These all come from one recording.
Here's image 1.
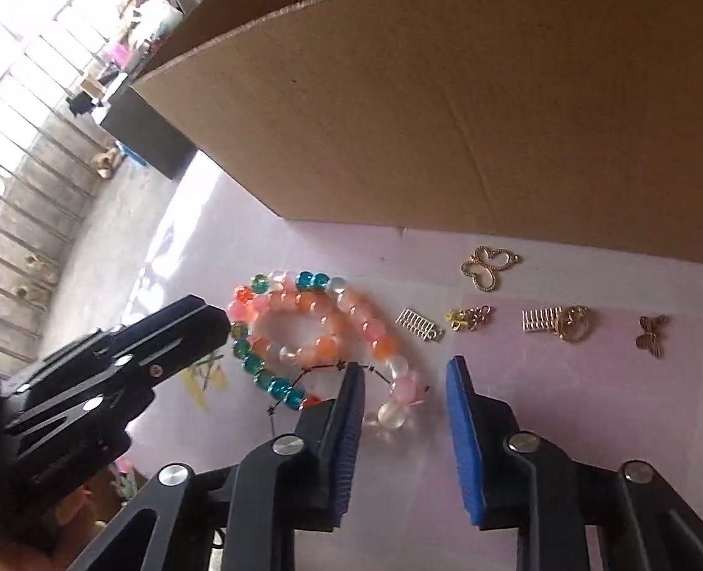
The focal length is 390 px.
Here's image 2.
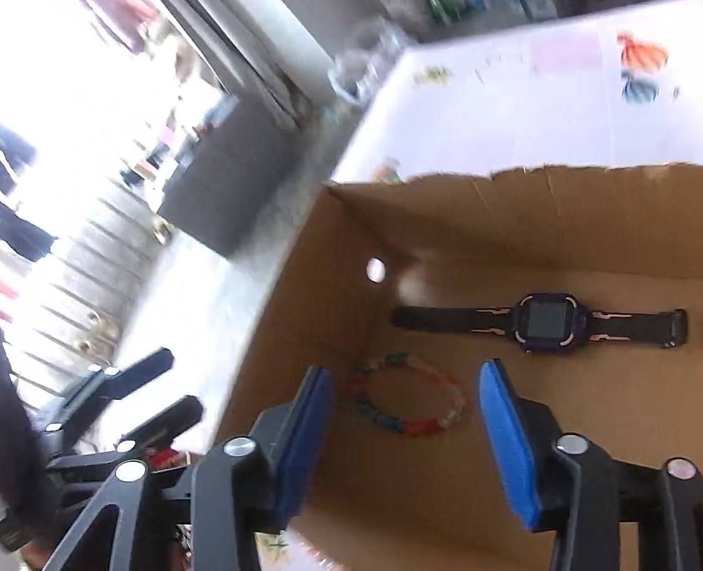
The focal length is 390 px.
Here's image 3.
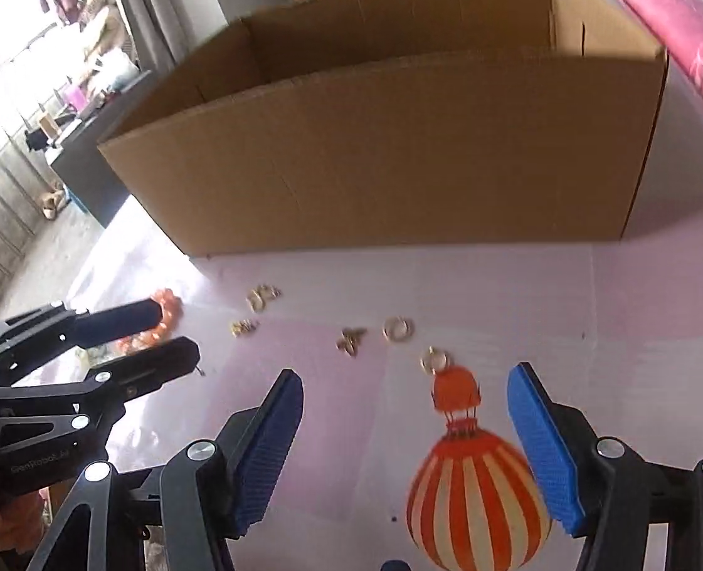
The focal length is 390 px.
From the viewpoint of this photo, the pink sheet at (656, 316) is 0.140 m away.
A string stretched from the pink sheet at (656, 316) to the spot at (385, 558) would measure 0.164 m.
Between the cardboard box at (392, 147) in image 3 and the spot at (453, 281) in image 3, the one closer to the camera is the cardboard box at (392, 147) in image 3.
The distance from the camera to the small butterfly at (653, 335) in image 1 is 0.101 m.
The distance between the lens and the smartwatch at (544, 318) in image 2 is 0.229 m.
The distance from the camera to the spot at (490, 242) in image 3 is 0.194 m.
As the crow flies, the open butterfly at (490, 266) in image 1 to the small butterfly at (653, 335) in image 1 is 0.068 m.
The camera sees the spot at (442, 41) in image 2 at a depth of 1.411 m.
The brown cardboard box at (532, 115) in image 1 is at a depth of 0.081 m.
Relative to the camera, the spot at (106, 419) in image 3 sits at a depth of 0.115 m.
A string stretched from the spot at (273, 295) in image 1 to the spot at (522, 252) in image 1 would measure 0.112 m.
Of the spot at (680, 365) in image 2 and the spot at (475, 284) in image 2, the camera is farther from the spot at (475, 284) in image 2.
